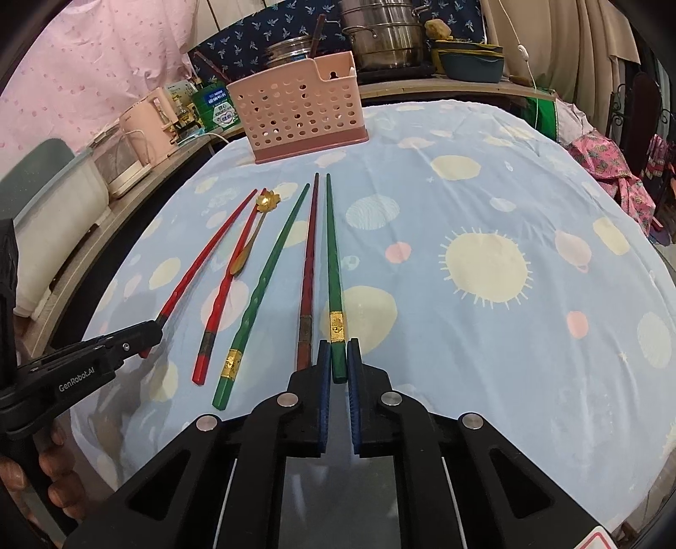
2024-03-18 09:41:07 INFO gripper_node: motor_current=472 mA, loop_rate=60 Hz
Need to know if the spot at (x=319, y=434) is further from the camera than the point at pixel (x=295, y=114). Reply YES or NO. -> NO
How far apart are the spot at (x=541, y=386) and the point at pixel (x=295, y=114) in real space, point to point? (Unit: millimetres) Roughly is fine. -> 403 millimetres
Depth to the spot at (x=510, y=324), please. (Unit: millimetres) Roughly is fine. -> 126 millimetres
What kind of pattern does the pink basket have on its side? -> Rows of small holes
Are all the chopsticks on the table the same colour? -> No, some of the chopsticks are red and others are green.
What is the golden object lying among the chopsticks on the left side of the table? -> It is a small spoon with a flower-shaped decoration at the end of its handle.
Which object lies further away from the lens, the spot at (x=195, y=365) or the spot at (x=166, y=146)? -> the spot at (x=166, y=146)
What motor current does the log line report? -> The log line reports a motor current of 472 mA.
